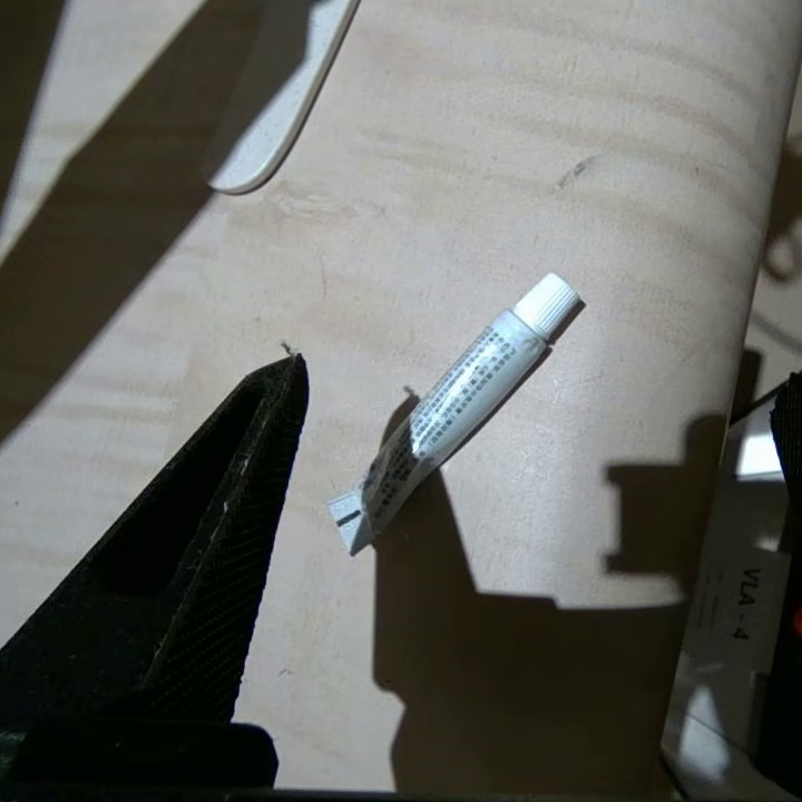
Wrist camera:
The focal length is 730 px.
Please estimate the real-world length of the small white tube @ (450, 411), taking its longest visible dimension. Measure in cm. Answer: roughly 7.5 centimeters
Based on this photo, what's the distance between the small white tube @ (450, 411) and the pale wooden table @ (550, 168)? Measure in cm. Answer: roughly 6.2 centimeters
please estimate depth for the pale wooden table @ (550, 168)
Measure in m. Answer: roughly 0.169 meters
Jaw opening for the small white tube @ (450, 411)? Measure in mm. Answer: roughly 13 millimeters
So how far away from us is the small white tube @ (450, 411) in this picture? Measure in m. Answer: roughly 0.160 meters
